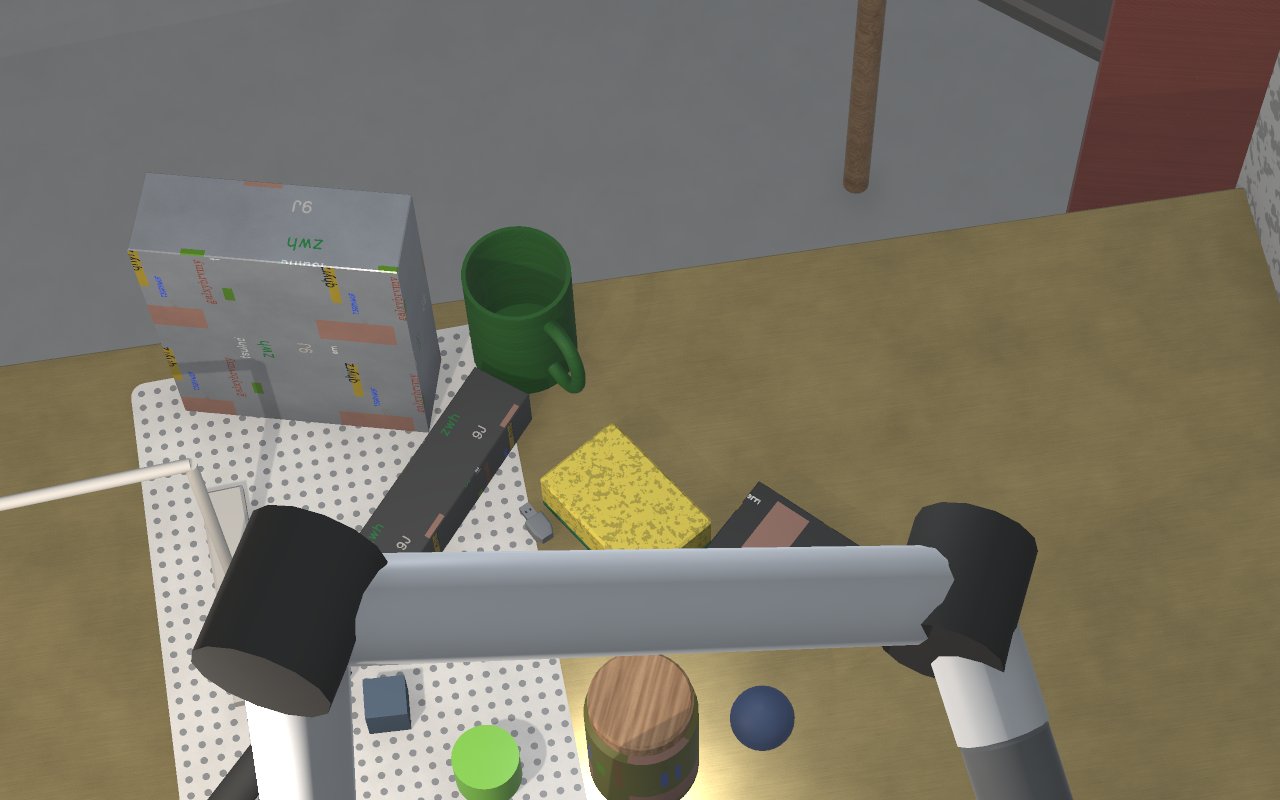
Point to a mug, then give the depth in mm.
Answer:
(518, 288), 1911 mm

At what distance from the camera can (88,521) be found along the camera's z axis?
186.1 cm

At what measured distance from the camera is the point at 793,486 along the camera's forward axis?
1.86m

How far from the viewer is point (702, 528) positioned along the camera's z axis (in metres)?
1.81

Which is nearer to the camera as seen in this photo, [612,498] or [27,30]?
[612,498]

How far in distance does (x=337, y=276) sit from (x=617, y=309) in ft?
0.95

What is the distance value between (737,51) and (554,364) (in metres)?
1.17

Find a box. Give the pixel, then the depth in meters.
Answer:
(451, 467), 1.830 meters

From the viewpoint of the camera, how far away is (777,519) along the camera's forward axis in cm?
181.8

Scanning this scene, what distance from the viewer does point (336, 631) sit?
42.68 inches

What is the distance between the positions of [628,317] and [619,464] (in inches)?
5.64

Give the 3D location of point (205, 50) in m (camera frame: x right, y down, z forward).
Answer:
(-0.488, -0.392, 2.993)

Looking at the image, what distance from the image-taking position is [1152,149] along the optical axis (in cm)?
234.5

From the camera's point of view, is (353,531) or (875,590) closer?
(353,531)

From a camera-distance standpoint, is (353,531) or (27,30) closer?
(353,531)

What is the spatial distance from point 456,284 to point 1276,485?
119.0 cm

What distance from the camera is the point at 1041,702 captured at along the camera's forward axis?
128.0 centimetres

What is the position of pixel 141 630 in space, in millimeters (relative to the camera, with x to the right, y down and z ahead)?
(-340, 157, 1821)

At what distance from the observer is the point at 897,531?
1843 millimetres
